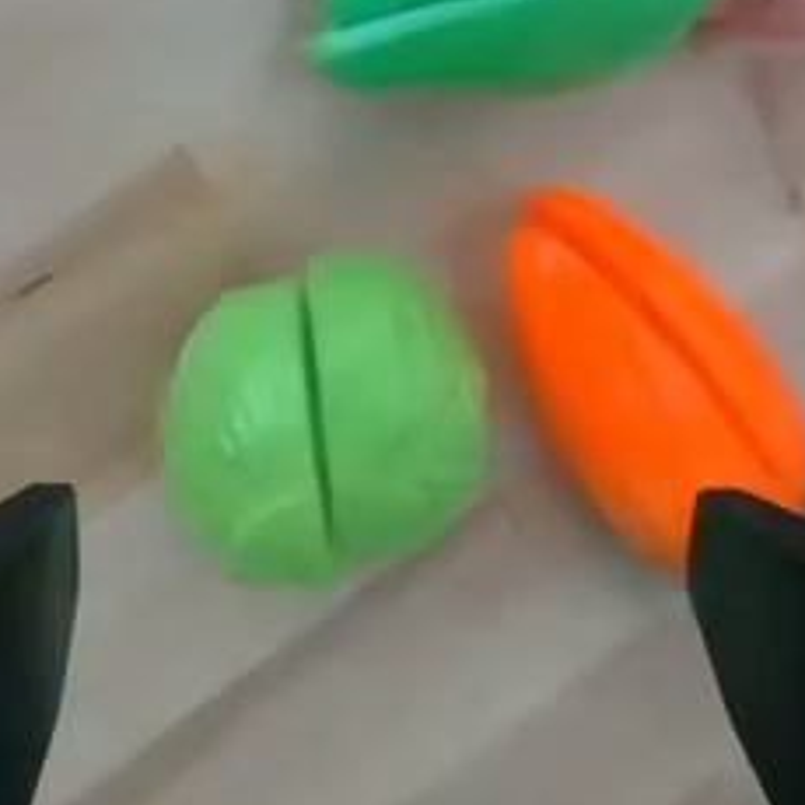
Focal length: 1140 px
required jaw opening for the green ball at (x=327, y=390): 2.0 inches
